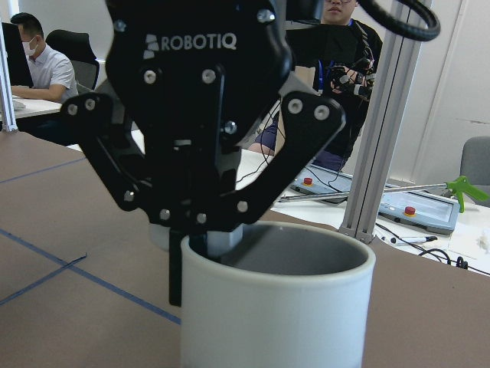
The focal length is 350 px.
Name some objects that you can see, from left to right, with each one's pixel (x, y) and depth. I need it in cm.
aluminium profile post: [9, 125]; 119.6 cm
aluminium profile post: [400, 54]; 59.1 cm
green clamp: [462, 185]; 115.2 cm

